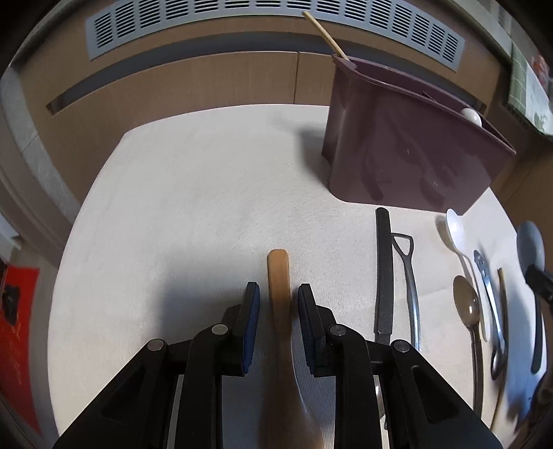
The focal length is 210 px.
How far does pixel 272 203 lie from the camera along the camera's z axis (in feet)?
0.54

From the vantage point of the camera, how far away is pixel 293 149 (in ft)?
0.68

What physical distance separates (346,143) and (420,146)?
54 millimetres

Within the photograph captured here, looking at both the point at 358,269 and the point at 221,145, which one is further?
the point at 221,145

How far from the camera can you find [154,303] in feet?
0.38

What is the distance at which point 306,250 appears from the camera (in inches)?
5.65

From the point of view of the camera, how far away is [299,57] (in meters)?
0.21

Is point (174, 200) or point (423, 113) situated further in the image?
point (174, 200)

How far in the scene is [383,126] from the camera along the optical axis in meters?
0.11

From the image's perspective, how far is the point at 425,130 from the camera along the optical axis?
0.335ft

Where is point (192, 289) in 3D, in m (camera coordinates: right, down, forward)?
(-0.054, 0.035, 0.124)

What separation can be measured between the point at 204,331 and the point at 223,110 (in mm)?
282

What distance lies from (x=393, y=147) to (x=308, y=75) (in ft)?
0.66

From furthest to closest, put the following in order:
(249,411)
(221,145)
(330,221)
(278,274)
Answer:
(221,145), (330,221), (278,274), (249,411)

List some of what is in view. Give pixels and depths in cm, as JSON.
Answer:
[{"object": "flat black-handled utensil", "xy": [384, 269], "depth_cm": 13.5}, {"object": "light wooden spoon", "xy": [279, 287], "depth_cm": 12.6}, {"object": "grey metal shovel-shaped spoon", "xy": [408, 273], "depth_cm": 13.5}]

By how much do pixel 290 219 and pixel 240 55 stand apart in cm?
23.2

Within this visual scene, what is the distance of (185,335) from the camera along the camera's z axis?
10.7 centimetres

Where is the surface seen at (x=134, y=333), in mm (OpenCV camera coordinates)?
(-92, 64, 103)
